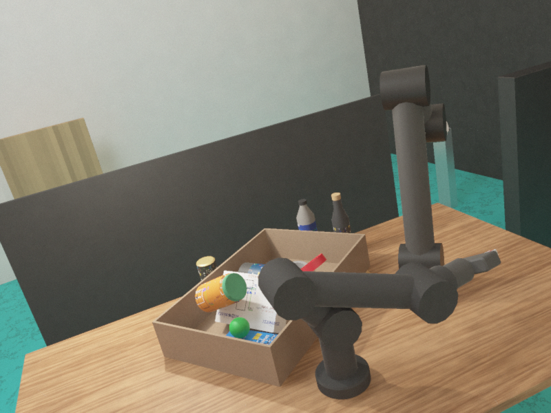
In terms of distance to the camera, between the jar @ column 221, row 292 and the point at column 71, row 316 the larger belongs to the point at column 71, row 316.
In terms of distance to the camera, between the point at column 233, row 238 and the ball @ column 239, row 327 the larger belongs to the point at column 233, row 238.
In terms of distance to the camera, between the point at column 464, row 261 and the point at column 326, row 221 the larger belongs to the point at column 326, row 221.
